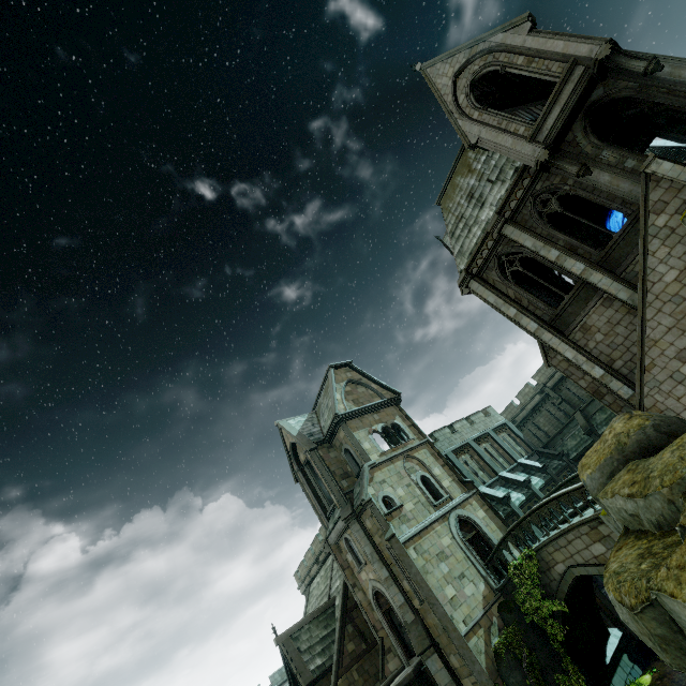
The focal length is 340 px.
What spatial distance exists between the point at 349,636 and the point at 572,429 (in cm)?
2489

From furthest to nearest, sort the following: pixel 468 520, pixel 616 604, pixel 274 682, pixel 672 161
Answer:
pixel 274 682, pixel 468 520, pixel 672 161, pixel 616 604

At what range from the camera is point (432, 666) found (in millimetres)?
16484

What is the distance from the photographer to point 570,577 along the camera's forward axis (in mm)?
15102

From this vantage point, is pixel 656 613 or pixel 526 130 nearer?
pixel 656 613

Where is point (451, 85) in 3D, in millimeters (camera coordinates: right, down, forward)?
(5863, -13892, 18484)

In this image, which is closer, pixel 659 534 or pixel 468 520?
pixel 659 534

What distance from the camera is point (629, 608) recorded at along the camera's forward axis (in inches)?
192

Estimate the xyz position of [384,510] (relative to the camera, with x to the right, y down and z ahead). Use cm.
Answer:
(241, 980, 2005)

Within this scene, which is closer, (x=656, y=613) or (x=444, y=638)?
(x=656, y=613)

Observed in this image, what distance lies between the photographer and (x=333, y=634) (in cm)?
2397

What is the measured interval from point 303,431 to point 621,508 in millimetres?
21981

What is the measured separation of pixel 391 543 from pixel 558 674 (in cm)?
844

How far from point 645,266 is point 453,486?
55.0 ft

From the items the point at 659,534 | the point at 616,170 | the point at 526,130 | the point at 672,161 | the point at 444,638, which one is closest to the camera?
the point at 659,534

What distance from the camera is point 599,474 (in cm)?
828

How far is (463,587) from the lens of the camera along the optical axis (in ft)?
58.4

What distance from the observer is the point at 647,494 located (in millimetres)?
6035

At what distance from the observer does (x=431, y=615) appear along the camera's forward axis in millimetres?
17719

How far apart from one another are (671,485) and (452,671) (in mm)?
17653

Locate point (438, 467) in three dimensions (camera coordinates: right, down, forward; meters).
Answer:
(6.68, 8.70, 23.89)

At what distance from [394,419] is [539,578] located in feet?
41.3

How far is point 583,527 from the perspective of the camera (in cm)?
1451
